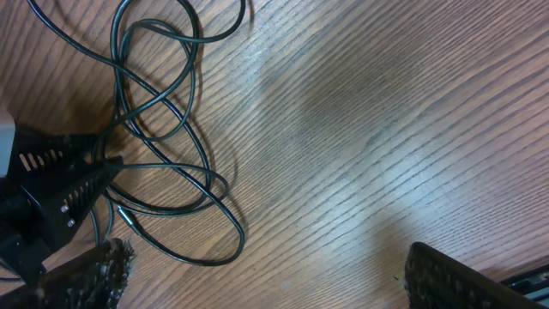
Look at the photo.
[request] Where along the depth axis is the spot at pixel (236, 34), counting from the camera?
[reply] Roughly 21.6 cm.
[request] Camera distance of the spot at pixel (337, 263)?
[reply] Roughly 29.2 cm.
[request] please estimate depth for the spot at pixel (297, 160)
[reply] Roughly 25.1 cm.
[request] Which of the spot at pixel (159, 293) and the spot at pixel (475, 61) is at the front, depth-wise?
[reply] The spot at pixel (475, 61).
[request] is the spot at pixel (291, 277) further away than 48 cm from cam
[reply] No.
[request] Can you tell how far the spot at pixel (162, 19) is from the camera?
[reply] Roughly 21.9 cm.
[request] Report the point-to-point distance between the spot at pixel (162, 19) and the spot at pixel (337, 263).
[reply] Roughly 28.0 cm.
